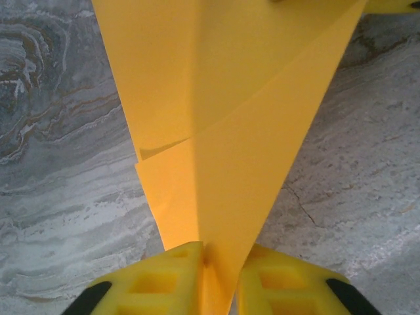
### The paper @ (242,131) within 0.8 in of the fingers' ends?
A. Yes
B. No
B.

